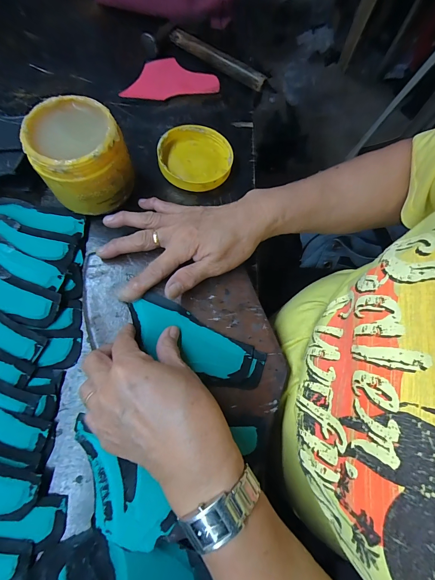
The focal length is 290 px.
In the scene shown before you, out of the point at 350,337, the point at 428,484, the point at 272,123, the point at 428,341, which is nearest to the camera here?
the point at 428,484

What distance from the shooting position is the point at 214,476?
0.17 meters

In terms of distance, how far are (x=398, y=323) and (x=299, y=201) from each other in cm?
15.8

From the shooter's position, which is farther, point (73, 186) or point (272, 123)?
point (272, 123)

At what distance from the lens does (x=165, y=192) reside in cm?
36.9

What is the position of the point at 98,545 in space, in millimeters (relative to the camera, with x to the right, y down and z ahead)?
(-94, 202, 226)

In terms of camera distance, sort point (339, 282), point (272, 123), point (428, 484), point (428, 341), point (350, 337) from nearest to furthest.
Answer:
point (428, 484), point (428, 341), point (350, 337), point (339, 282), point (272, 123)

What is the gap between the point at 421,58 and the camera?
1382 mm

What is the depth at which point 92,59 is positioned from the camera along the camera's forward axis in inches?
17.62

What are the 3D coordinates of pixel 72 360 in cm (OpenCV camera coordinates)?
(-14.8, 7.2, 29.2)

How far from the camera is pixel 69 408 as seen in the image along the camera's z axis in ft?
0.91

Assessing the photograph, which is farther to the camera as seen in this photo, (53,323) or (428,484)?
(53,323)

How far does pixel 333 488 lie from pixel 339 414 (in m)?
0.05

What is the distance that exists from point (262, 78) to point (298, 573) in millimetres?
532

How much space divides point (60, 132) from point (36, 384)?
0.817 feet

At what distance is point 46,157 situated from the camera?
0.27 metres

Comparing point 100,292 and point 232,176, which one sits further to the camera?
point 232,176

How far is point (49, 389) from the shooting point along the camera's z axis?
0.28 meters

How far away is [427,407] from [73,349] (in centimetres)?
29.6

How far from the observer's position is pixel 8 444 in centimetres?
25.1

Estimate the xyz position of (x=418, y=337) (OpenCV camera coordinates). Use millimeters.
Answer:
(119, 28, 169)

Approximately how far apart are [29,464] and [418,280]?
337 millimetres

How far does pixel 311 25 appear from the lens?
148.9cm
